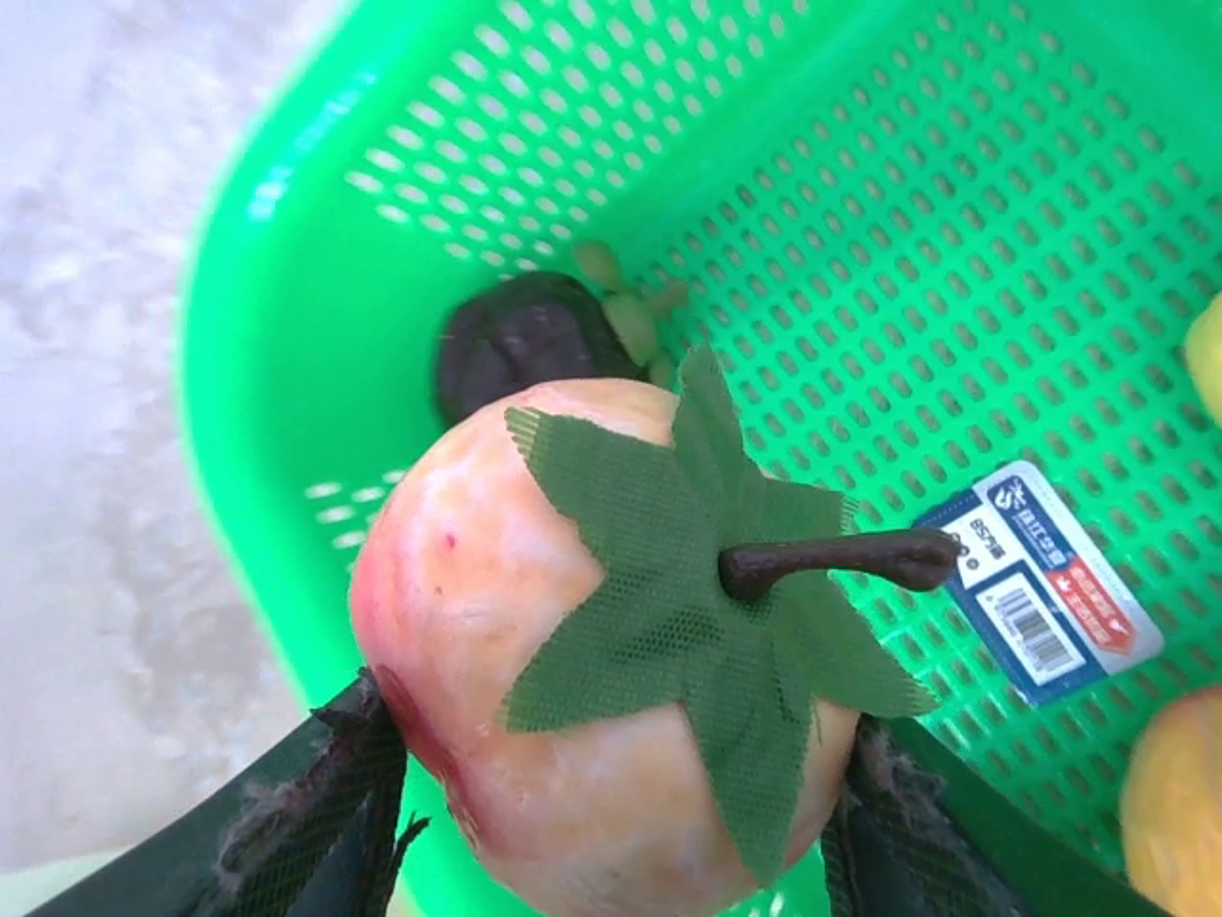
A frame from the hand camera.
What gripper opening do I need for the printed label?
[A] 14.8 cm [B] 5.7 cm [C] 9.2 cm [D] 3.5 cm
D

Of the two, the red-pink fruit and the green basket, which is closest to the camera?
[A] the green basket [B] the red-pink fruit
B

Longest side of the printed label — how long?
[A] 10.8 cm [B] 21.3 cm [C] 41.8 cm [D] 5.5 cm
D

Estimate the camera's range to the printed label.
[A] 29.7 cm [B] 11.9 cm [C] 18.8 cm
C

What's the spatial distance between the printed label @ (1041, 583) and the green basket @ (860, 251)?
[A] 9.9 cm [B] 6.2 cm [C] 15.7 cm [D] 24.9 cm
A

